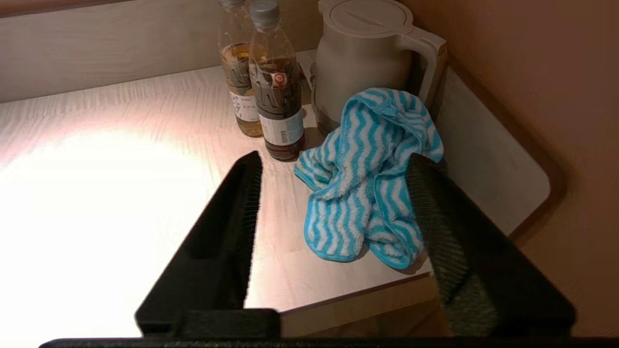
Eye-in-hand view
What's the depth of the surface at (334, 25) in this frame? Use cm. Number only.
39.8

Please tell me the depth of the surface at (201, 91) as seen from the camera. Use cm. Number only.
64.0

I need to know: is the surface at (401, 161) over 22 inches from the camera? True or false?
false

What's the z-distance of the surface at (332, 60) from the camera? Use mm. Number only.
425

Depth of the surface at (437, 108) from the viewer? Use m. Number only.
0.434

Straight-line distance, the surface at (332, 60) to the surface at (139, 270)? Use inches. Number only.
15.1

